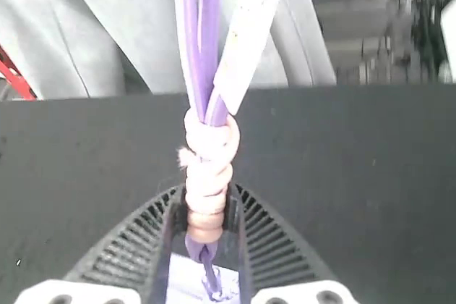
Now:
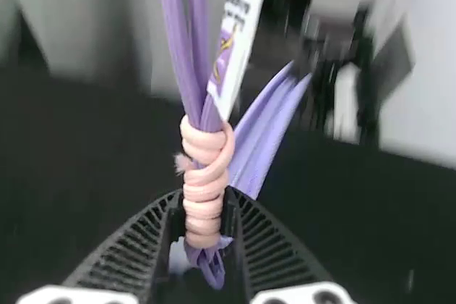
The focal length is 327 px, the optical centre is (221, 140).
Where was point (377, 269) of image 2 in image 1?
out of view
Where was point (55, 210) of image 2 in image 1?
hidden
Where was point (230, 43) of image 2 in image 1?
moved
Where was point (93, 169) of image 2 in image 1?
hidden
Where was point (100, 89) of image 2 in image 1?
hidden
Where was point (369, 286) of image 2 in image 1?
out of view
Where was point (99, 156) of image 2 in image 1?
hidden
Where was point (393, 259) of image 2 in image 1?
out of view
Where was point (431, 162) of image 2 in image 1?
out of view
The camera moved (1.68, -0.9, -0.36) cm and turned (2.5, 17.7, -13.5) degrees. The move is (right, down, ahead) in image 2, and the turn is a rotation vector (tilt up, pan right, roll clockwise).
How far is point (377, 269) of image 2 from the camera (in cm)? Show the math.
Same point in image 1: out of view, so can't triangulate
Depth by eye ≈ 33.8 cm
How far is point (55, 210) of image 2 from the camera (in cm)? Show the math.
Same point in image 1: hidden, so can't triangulate
Depth by eye ≈ 34.4 cm
